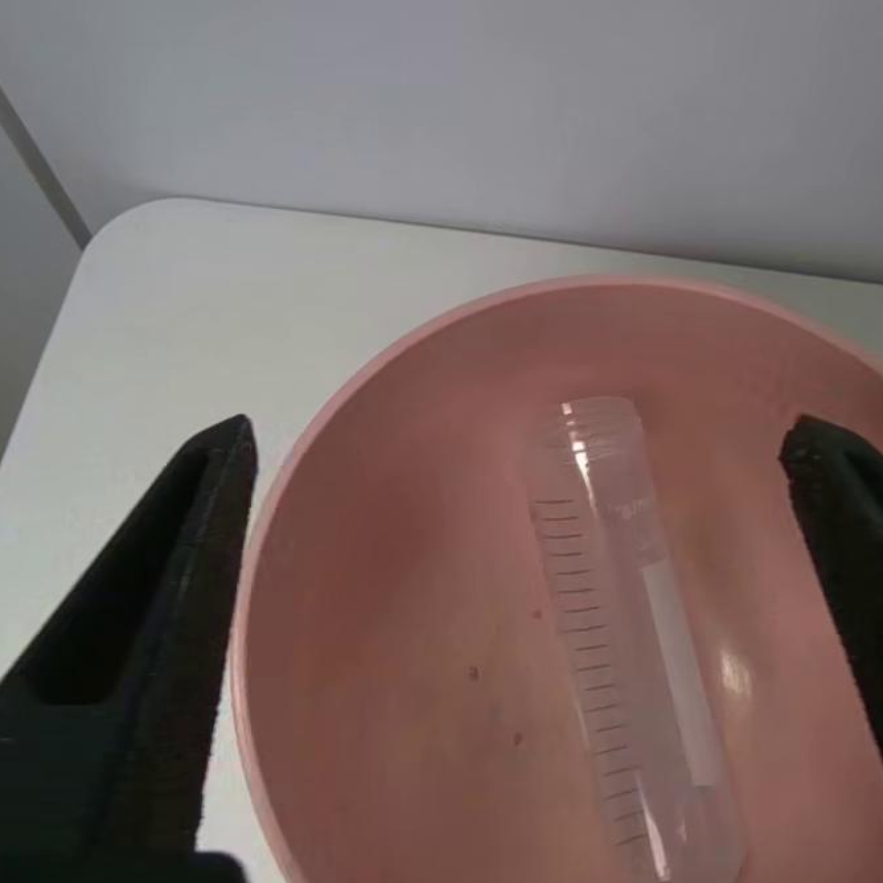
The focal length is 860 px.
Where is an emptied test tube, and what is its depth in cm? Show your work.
Position in the image: (617, 610)
Edge pixels: (571, 678), (694, 648)
Apparent size = √((694 − 571)² + (678 − 648)²) = 127 px
Real size ≈ 3.0 cm
Depth = focal length × real size / apparent size = 860 × 3.0 / 127 = 20.3 cm
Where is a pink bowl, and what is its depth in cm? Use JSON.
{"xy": [413, 744], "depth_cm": 20.2}
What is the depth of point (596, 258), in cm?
27.3
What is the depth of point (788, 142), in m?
0.22
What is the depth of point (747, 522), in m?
0.21
